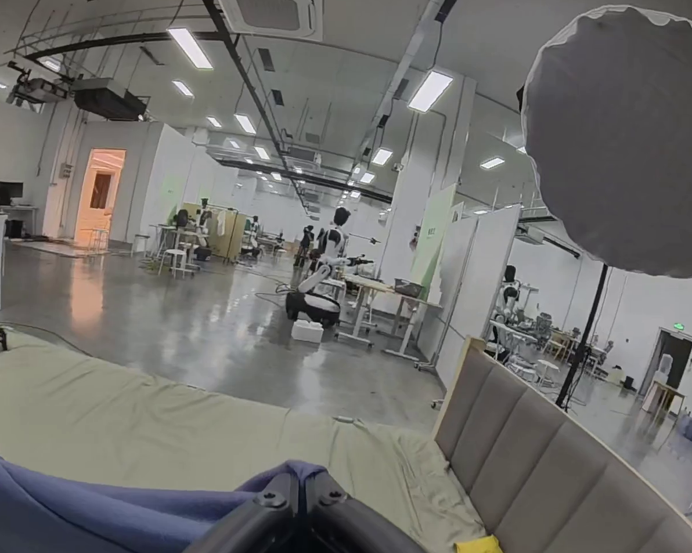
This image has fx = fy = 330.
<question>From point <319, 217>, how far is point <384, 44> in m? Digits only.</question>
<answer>3.86</answer>
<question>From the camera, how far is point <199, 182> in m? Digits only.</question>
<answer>6.89</answer>
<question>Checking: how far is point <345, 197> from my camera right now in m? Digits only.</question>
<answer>7.25</answer>
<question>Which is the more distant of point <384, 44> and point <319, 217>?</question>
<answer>point <319, 217></answer>
